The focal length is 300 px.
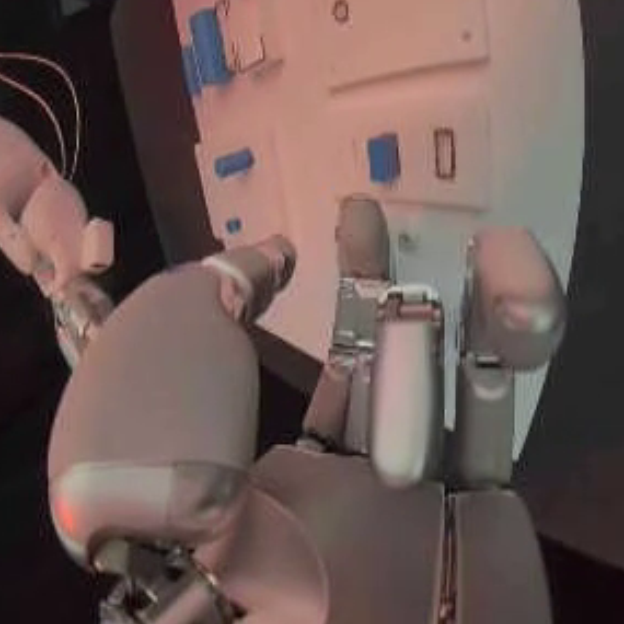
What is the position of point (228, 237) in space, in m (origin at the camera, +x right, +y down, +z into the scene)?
(-0.101, -0.072, 0.348)

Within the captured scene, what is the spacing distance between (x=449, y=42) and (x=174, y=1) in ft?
1.104

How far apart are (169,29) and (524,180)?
0.425 m

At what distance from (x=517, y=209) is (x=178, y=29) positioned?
388mm

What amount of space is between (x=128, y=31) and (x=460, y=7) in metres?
0.556

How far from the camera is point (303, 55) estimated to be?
0.631ft

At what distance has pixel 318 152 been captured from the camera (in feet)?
0.723

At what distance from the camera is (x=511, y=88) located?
12.0 cm

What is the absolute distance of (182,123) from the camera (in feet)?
1.167

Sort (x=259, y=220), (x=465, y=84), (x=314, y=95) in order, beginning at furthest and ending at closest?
1. (x=259, y=220)
2. (x=314, y=95)
3. (x=465, y=84)

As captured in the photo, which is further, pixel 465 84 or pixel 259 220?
pixel 259 220

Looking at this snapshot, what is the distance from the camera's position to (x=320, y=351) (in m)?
0.335

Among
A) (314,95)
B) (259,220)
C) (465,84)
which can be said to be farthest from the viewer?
(259,220)

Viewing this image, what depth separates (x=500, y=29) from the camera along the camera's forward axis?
0.360 ft

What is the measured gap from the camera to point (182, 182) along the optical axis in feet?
1.364

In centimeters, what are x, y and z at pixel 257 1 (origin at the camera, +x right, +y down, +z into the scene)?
(-3.9, -19.3, 17.8)

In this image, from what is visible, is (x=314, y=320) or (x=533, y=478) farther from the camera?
(x=314, y=320)

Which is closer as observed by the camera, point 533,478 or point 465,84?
point 465,84

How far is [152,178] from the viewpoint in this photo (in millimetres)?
498

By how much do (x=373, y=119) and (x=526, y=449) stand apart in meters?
0.237

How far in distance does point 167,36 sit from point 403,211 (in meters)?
0.371

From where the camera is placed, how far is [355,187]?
8.26 inches

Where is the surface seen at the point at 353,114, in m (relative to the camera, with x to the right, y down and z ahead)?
(0.030, -0.108, 0.188)
